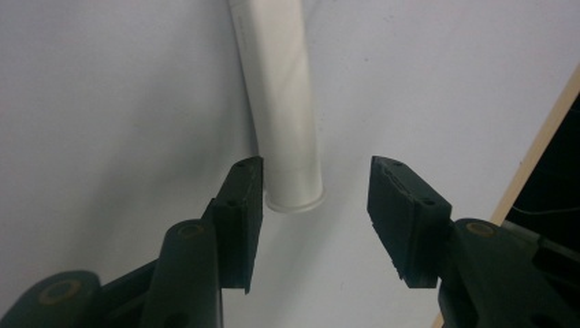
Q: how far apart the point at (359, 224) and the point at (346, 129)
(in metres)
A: 0.062
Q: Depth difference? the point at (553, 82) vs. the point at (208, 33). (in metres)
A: 0.143
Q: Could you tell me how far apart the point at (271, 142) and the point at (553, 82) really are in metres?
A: 0.272
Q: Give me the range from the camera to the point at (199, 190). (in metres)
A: 0.120
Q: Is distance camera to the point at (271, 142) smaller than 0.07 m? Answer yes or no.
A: no
